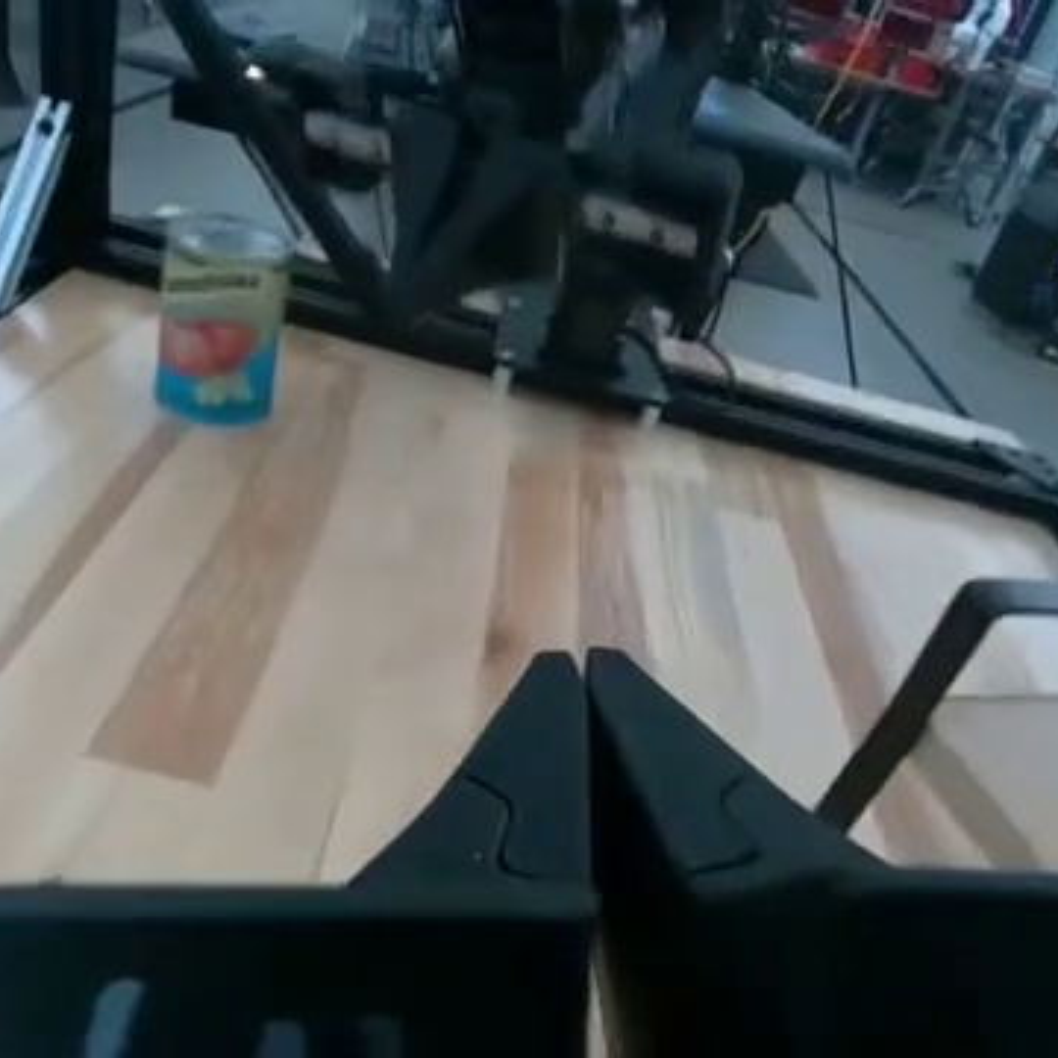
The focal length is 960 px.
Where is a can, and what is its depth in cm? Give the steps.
Pixel: (230, 260)
Edges: (216, 424), (230, 219)
Apparent span = √((230 - 216)² + (424 - 219)²) = 205 px
Physical span ≈ 11.0 cm
Distance from the camera = focal length × physical span / apparent span = 960 × 11.0 / 205 = 51.5 cm
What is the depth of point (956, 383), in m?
3.50
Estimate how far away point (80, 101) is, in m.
0.61
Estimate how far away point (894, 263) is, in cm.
463.4
